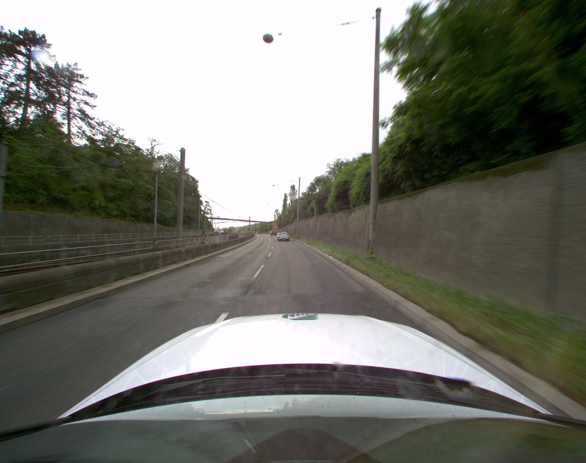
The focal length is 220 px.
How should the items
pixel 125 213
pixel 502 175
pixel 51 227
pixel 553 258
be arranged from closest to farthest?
pixel 553 258
pixel 502 175
pixel 51 227
pixel 125 213

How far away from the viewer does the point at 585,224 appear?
9.04 ft

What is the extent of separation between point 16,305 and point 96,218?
2964 cm

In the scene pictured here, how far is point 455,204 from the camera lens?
500 cm

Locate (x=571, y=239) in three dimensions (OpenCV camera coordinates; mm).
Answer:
(3592, 118, 2872)

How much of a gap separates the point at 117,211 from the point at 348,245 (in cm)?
3556

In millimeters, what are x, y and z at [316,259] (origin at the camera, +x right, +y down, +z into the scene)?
(1005, 1514, 11460)

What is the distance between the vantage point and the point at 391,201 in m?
8.17

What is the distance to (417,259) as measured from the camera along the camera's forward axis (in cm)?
617

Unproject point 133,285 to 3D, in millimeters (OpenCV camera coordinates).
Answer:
(-4564, 1529, 6102)

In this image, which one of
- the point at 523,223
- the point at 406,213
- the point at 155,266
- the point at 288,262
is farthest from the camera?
the point at 288,262

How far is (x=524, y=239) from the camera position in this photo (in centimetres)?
346

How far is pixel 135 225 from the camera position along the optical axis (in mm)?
33816

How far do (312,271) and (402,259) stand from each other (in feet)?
10.0

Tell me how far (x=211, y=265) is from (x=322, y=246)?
8874 millimetres

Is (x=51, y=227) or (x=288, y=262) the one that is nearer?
(x=288, y=262)

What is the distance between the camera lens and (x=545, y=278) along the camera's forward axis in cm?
313

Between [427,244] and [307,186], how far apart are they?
30985 millimetres

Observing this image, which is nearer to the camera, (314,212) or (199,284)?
(199,284)

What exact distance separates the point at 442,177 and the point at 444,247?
5222 millimetres

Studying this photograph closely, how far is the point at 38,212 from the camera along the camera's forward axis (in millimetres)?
20242

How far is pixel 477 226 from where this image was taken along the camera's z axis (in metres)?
4.33
